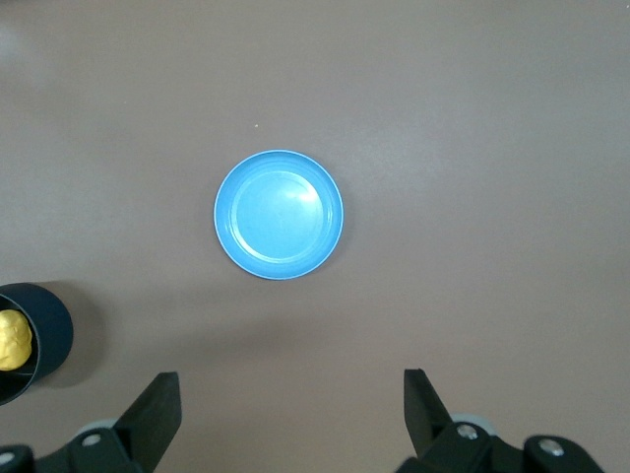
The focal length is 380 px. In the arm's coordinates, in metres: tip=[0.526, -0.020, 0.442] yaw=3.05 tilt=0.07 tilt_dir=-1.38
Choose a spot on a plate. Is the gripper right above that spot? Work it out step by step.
Plate: at (279, 207)
Where the gripper would land: (313, 262)
Error right in the picture ~ -0.052 m
Error up in the picture ~ 0.086 m
Picture right, in the arm's axes = (cos(yaw), sin(yaw)) = (cos(3.05), sin(3.05)) = (-0.996, 0.091)
Picture up, in the arm's axes = (-sin(yaw), cos(yaw)) = (-0.091, -0.996)
Move = error right * picture right + error up * picture up = -0.052 * (-0.996, 0.091) + 0.086 * (-0.091, -0.996) = (0.044, -0.090) m
New position = tip + move = (0.526, -0.020) + (0.044, -0.090) = (0.570, -0.110) m
Distance to move = sqrt(0.044**2 + (-0.090)**2) = 0.100 m
Lined up (within 0.02 m)? 0.100 >= 0.02, so no
